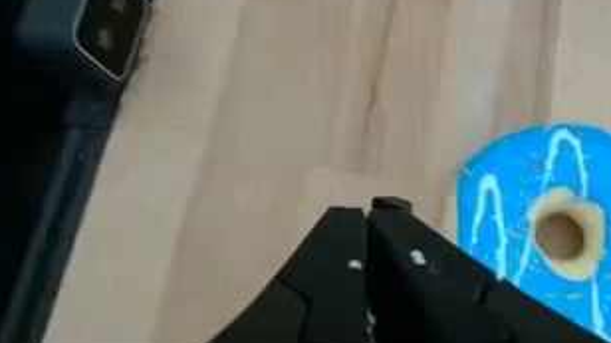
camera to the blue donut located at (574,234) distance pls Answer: 23.0 centimeters
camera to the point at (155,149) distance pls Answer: 28.2 centimeters
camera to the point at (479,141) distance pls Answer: 26.2 centimeters
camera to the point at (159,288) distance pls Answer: 26.5 centimeters
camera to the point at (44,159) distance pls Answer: 29.0 centimeters
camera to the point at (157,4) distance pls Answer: 30.3 centimeters
